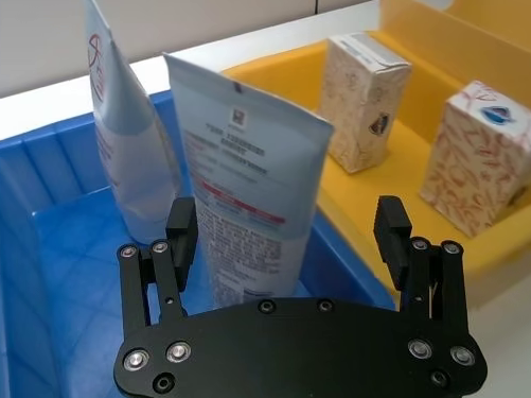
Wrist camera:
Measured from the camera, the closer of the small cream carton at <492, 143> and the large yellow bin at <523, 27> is the small cream carton.
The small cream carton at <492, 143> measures 6.5 centimeters across.
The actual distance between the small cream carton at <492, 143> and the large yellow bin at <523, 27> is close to 27.1 centimeters.
